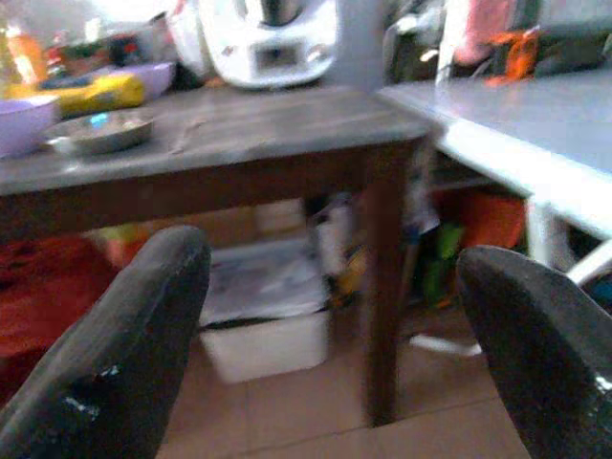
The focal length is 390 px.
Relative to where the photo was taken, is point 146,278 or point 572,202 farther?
point 572,202

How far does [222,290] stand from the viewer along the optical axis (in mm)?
997

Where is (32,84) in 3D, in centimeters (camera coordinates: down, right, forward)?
(-28.5, -54.5, 75.7)

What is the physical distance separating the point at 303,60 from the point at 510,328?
853 mm

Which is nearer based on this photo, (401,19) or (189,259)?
(189,259)

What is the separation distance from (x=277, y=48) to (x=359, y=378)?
2.785 feet

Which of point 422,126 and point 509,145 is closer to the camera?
point 509,145

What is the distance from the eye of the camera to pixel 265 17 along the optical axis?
838 millimetres

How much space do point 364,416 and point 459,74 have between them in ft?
2.71

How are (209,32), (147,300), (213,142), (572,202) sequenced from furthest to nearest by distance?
1. (209,32)
2. (213,142)
3. (572,202)
4. (147,300)

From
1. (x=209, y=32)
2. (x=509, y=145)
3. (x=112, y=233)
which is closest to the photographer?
(x=509, y=145)

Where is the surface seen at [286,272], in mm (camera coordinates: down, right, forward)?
(115, -58, 1029)

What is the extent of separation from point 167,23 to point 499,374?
3.623ft

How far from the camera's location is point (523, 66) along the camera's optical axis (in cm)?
75.2

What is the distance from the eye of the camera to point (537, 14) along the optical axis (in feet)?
2.75

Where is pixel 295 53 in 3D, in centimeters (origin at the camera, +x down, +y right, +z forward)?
(-38.4, -2.7, 83.9)

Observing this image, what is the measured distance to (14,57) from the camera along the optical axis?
32.71 inches

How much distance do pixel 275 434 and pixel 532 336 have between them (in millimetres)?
981

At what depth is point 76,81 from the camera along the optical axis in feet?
2.53

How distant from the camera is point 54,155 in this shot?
54.0 cm

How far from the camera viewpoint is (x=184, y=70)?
97.6 centimetres

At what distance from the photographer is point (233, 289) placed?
996mm

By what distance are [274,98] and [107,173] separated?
0.41 m
